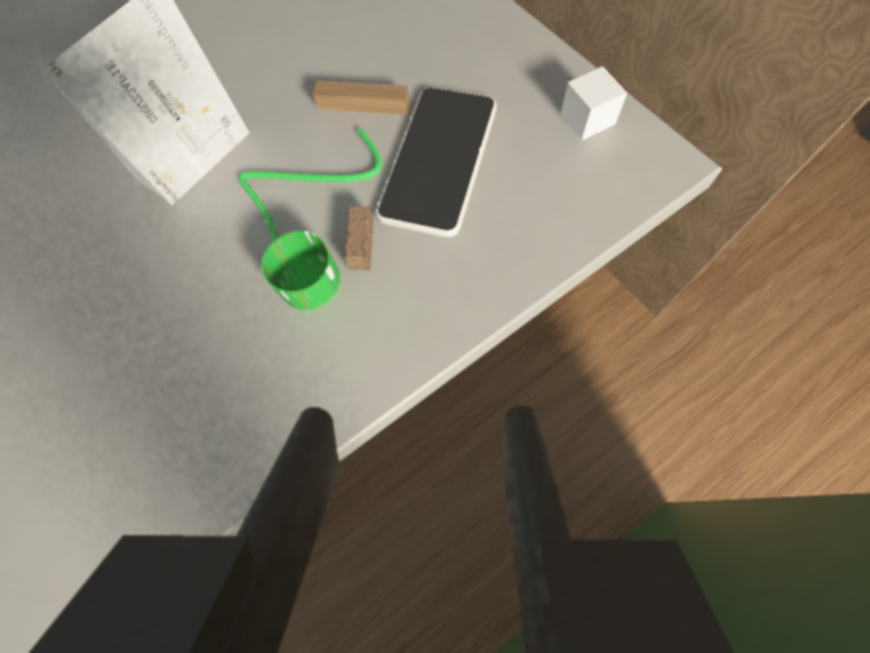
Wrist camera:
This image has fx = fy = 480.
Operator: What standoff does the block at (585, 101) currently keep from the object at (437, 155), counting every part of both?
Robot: around 6.2cm
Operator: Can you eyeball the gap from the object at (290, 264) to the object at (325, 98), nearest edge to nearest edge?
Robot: around 16.2cm
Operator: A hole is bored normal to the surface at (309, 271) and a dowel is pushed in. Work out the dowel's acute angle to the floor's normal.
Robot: around 0 degrees
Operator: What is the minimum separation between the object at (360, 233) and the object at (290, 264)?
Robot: around 0.9cm
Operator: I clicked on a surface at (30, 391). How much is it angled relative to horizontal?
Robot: around 0 degrees
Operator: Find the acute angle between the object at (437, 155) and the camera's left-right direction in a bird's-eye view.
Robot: around 74 degrees
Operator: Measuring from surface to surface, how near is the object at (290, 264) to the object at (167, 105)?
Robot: around 13.5cm
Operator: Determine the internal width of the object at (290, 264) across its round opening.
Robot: around 5.3cm
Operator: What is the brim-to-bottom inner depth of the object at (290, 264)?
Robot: around 3.4cm
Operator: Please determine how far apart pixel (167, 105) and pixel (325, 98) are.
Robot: around 14.1cm
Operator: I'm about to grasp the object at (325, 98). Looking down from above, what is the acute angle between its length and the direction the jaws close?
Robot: around 7 degrees
